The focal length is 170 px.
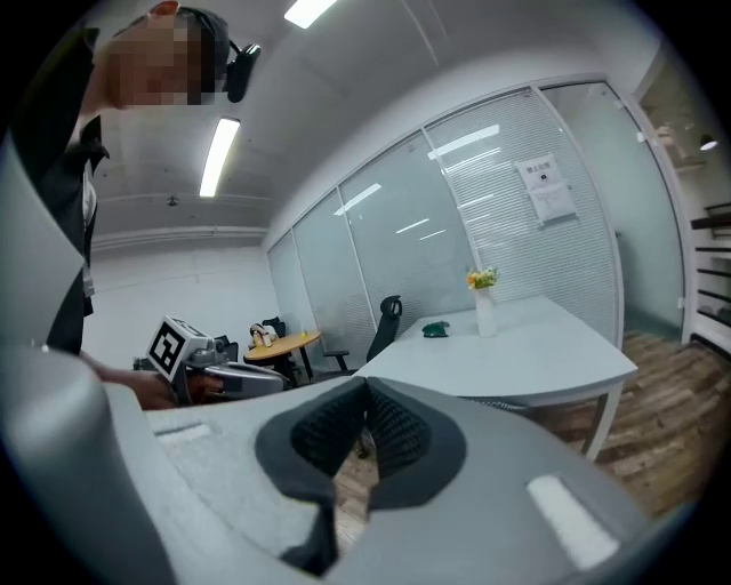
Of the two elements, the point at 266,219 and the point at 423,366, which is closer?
the point at 423,366

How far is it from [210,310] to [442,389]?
336.8 centimetres

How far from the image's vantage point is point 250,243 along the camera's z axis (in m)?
2.920

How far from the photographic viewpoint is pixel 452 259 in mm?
1303

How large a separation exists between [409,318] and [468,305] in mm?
552

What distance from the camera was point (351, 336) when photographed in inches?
82.14

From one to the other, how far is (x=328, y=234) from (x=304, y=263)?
2.099 ft

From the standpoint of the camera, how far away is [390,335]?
1137 mm

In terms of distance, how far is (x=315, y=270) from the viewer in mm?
2280

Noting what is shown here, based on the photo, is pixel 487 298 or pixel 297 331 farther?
pixel 297 331

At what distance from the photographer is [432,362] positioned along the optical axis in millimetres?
673

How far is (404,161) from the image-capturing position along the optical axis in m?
1.366

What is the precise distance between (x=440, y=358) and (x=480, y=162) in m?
1.453

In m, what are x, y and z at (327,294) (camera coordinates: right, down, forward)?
(-0.561, 0.012, 2.219)

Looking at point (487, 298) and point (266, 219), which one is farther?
point (266, 219)

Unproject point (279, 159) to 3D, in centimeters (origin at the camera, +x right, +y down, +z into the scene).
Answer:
(-148.8, -220.3, 220.4)

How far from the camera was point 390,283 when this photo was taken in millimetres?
1672

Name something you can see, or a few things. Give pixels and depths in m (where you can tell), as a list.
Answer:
- chair (383, 325)
- table (501, 349): 0.570 m
